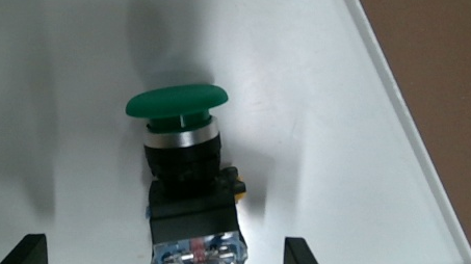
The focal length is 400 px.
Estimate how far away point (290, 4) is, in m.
0.177
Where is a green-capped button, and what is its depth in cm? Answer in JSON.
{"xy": [180, 108], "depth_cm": 15.0}
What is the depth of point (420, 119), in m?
0.252
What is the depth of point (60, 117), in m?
0.179
